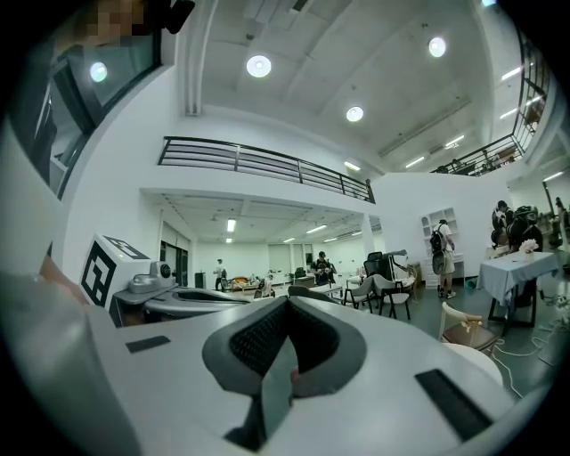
Operator: depth of the spot at pixel 367,194
Give it in m. Tell me briefly.
Robot: Relative to the camera, the spot at pixel 367,194 sits at a depth of 4.88 m.
Operator: is the spot at pixel 380,271 more distant from the lens than the spot at pixel 277,163
Robot: No.
Operator: In this picture, how far from the camera is the spot at pixel 209,279? Give it in m. Tell me briefly.
Robot: The spot at pixel 209,279 has a depth from the camera of 5.82 m.
Operator: Report the depth value at the spot at pixel 410,246. Give it in m. Tell me briefly.
Robot: From where the picture was taken, the spot at pixel 410,246 is about 3.32 m away.
